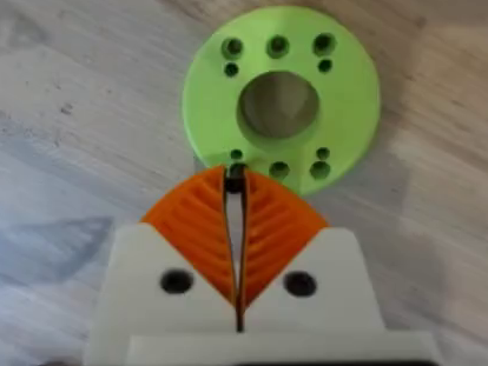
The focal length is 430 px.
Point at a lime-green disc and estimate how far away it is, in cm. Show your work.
Pixel: (283, 39)
Endpoints: (191, 66), (376, 123)
Span in pixels = √((376 - 191)² + (123 - 66)²) = 194 px
Real span ≈ 8.6 cm
Distance from the camera = focal length × real span / span in pixels = 430 × 8.6 / 194 = 19.1 cm
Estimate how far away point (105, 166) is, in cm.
24.2
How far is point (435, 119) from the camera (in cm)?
20.6
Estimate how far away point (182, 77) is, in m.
0.214
